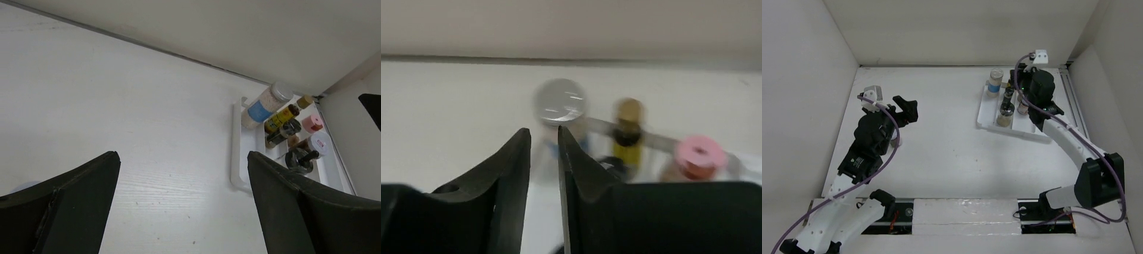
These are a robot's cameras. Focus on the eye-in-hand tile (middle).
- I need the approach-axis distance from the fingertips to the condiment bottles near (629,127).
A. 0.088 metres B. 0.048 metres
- A. 0.088 metres
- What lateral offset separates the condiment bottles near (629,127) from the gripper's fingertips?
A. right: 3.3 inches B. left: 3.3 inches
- A. right: 3.3 inches
